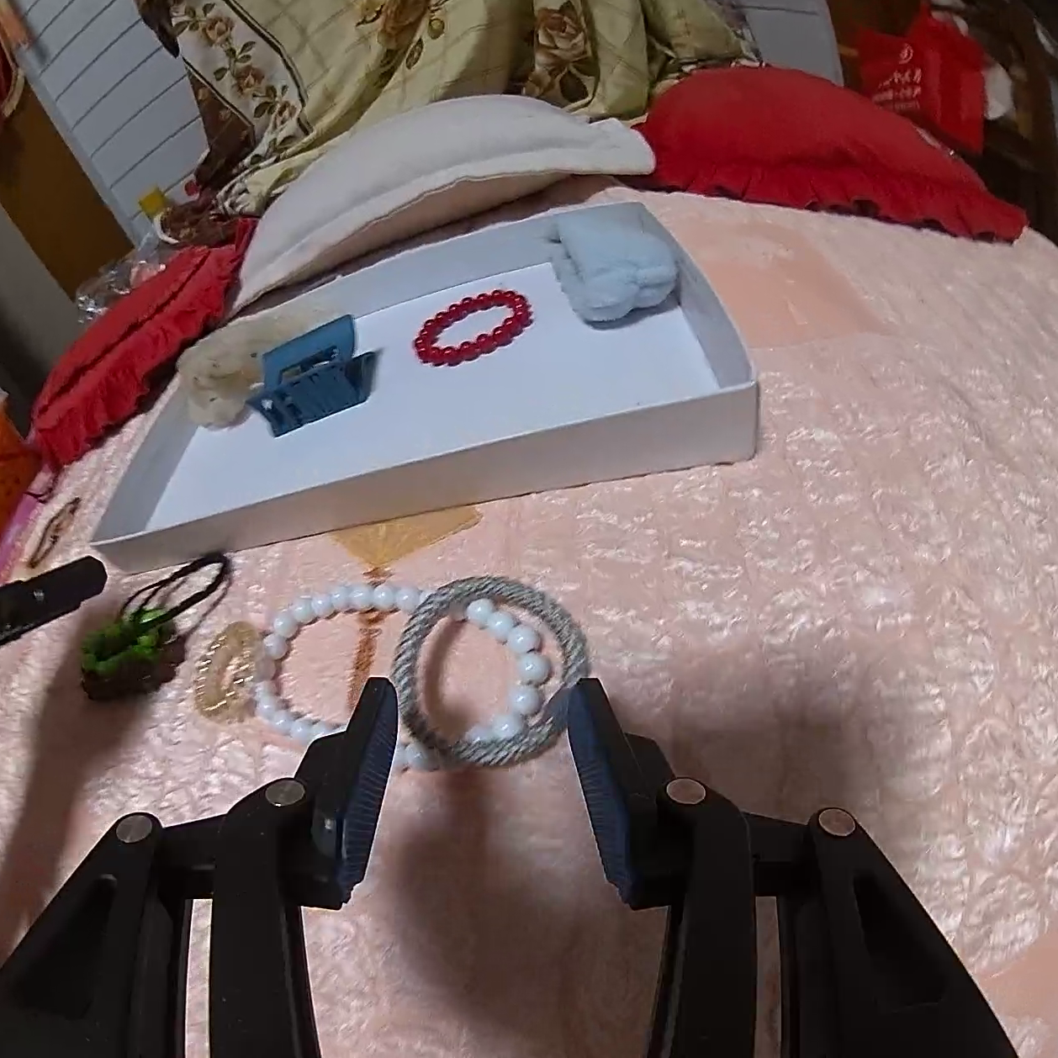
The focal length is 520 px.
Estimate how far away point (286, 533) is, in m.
0.22
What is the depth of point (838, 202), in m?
0.24
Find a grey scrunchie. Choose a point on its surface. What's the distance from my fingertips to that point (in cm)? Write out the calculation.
Where the fingertips would meet: pixel (477, 705), depth ~ 12.9 cm
Grey scrunchie: pixel (457, 752), depth ~ 14.1 cm
Ahead = object depth - fingertip depth = 14.1 - 12.9 = 1.2 cm
Right of the fingertips ~ -0.6 cm
Down from the fingertips ~ 1.7 cm
Total distance = sqrt(ahead**2 + right**2 + down**2) = sqrt(1.2**2 + (-0.6)**2 + 1.7**2) = 2.2 cm
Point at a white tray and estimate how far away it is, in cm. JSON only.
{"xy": [573, 403], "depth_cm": 20.9}
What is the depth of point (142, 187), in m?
0.84
